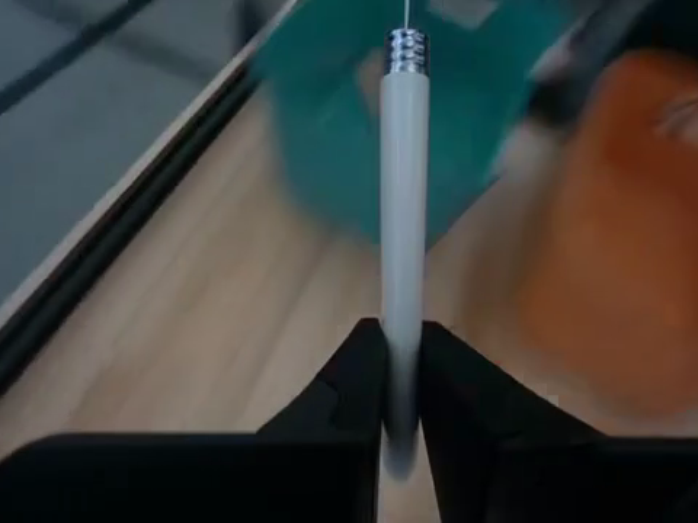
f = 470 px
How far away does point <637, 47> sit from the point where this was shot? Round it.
42 centimetres
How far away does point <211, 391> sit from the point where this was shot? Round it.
31 centimetres
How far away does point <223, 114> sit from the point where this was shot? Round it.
43 centimetres
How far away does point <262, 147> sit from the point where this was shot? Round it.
43 centimetres
